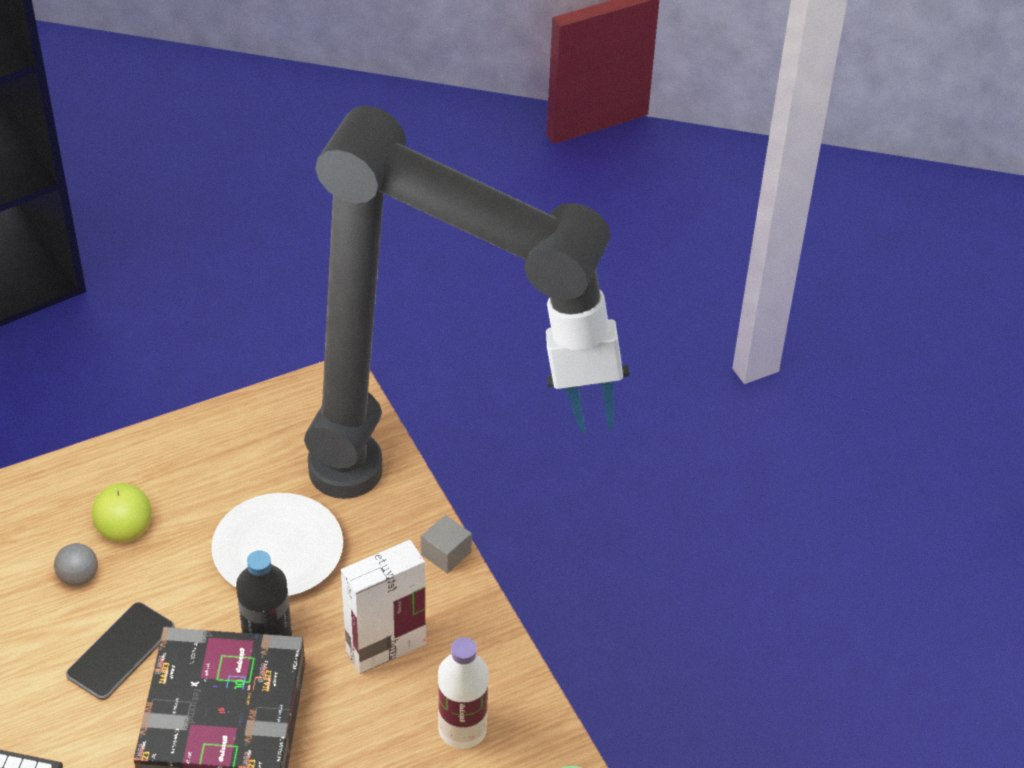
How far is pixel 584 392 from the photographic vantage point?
395.1 centimetres

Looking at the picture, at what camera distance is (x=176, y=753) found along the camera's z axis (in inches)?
94.15

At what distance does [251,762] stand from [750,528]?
1555mm

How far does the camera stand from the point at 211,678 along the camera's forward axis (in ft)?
8.084

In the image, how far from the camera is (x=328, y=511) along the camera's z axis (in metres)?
2.698

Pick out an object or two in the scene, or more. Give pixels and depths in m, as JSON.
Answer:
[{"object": "plate", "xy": [283, 534], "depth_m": 2.688}, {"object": "block", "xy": [446, 544], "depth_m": 2.636}]

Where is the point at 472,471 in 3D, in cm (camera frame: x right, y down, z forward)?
(-7.5, 16.6, 380.8)

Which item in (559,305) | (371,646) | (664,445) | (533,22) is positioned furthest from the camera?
(533,22)

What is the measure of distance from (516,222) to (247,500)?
2.098 ft

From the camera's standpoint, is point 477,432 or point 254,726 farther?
point 477,432

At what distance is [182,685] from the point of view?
2456mm

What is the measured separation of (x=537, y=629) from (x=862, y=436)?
2.588ft

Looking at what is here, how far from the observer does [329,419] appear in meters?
2.651

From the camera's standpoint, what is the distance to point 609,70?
435.8 cm

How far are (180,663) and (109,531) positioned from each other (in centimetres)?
24.9

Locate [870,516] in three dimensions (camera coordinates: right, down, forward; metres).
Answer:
(0.673, 0.249, 3.760)

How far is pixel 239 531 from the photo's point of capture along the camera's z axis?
2683 mm

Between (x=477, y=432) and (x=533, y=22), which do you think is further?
(x=533, y=22)
